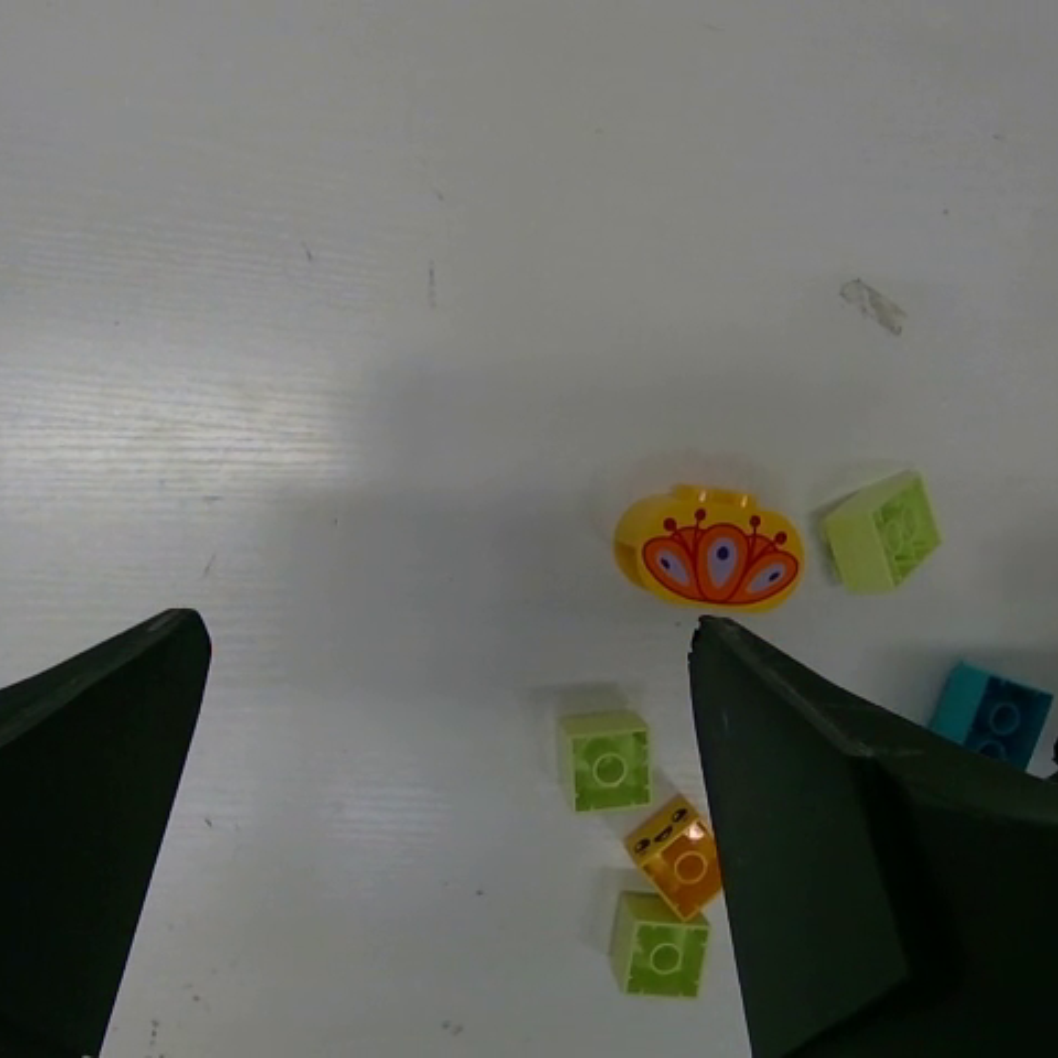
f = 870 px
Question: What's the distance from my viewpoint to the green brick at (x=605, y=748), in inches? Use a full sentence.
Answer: The camera is separated from the green brick at (x=605, y=748) by 12.9 inches.

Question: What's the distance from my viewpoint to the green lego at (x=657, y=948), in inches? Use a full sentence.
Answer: The camera is separated from the green lego at (x=657, y=948) by 13.2 inches.

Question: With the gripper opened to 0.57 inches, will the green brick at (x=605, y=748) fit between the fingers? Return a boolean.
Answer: false

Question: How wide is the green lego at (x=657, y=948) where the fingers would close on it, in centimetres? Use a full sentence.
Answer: The real width of the green lego at (x=657, y=948) is roughly 3.6 centimetres.

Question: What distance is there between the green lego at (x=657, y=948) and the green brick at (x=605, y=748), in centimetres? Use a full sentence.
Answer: From the green lego at (x=657, y=948) to the green brick at (x=605, y=748) it is 8.4 centimetres.

